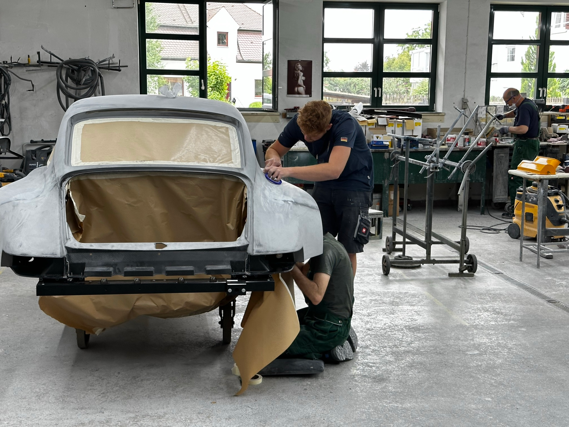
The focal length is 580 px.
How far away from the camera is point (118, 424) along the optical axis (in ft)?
9.36

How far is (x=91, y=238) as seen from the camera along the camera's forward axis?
142 inches

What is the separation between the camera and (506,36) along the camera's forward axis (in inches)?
404

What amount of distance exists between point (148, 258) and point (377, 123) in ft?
22.2

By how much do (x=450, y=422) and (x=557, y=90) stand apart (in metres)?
9.47

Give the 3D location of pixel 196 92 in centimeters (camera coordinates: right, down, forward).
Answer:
(-149, -205, 982)

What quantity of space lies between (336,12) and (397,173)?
15.7 ft

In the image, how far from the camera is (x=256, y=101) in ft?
33.8

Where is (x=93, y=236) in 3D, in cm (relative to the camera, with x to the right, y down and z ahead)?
(-119, 14, 361)

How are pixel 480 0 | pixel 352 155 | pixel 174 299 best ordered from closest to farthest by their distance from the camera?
pixel 174 299 → pixel 352 155 → pixel 480 0

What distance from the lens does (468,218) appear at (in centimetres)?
891

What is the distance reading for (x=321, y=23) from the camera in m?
9.54

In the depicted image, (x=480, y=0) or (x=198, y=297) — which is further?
(x=480, y=0)

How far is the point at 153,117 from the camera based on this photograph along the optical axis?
3490mm

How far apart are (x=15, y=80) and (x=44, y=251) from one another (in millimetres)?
7242

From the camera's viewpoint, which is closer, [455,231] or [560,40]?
[455,231]

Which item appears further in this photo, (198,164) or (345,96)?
(345,96)

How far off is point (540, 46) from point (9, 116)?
9.07 metres

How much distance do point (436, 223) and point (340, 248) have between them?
210 inches

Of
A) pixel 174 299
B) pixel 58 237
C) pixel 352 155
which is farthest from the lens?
pixel 352 155

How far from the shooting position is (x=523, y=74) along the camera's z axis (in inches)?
411

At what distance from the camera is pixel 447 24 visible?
979 cm

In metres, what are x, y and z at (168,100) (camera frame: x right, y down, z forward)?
(-0.71, -0.69, 3.54)
